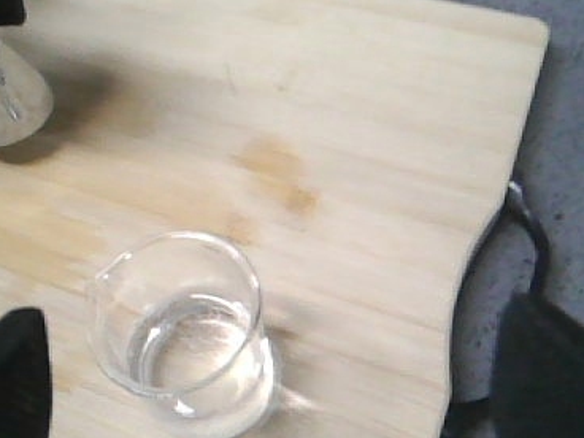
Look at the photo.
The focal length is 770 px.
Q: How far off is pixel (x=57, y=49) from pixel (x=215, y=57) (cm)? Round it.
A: 8 cm
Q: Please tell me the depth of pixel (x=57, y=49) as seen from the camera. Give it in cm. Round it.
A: 36 cm
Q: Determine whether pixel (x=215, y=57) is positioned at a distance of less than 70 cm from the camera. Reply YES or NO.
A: YES
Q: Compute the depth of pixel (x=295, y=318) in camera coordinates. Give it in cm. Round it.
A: 28 cm
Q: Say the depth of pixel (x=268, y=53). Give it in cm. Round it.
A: 34 cm
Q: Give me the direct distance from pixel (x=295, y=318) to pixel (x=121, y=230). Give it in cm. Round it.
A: 8 cm
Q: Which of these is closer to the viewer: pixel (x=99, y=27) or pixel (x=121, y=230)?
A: pixel (x=121, y=230)
